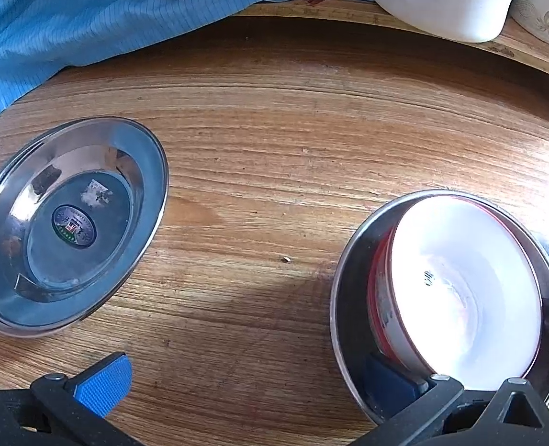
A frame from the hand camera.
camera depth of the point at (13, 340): 18.8 centimeters
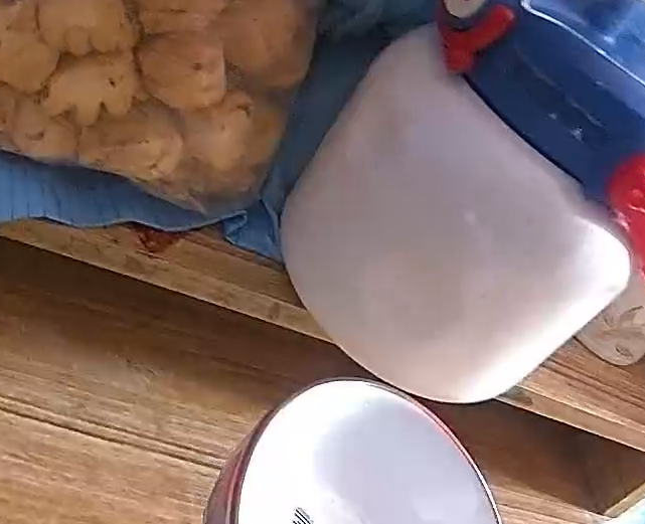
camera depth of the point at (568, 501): 37.1 centimeters
